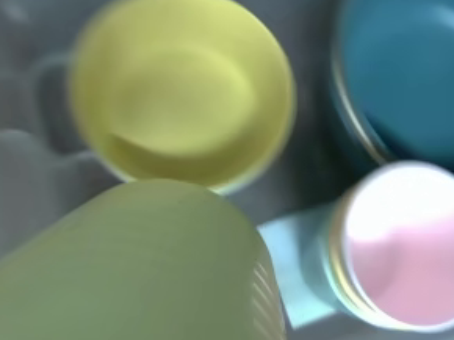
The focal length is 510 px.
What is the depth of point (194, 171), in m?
0.31
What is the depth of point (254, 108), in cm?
31.7
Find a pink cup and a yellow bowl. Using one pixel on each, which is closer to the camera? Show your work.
Pink cup: at (409, 268), depth ~ 28.9 cm
Yellow bowl: at (182, 94), depth ~ 31.9 cm
Comparison: 28.9 < 31.9
Closer: pink cup
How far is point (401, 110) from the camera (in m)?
0.34
